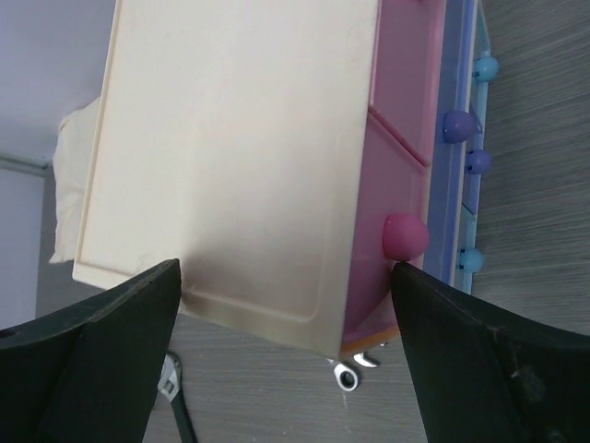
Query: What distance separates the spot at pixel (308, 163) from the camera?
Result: 122 millimeters.
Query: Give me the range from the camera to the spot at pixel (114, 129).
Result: 198 millimeters.
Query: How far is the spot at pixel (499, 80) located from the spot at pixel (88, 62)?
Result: 548 millimeters.
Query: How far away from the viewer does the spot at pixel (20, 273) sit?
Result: 802 millimeters.
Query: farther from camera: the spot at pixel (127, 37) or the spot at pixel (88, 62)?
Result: The spot at pixel (88, 62).
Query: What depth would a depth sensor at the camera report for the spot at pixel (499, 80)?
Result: 310 millimeters.
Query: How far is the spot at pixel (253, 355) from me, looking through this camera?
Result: 423 millimeters.
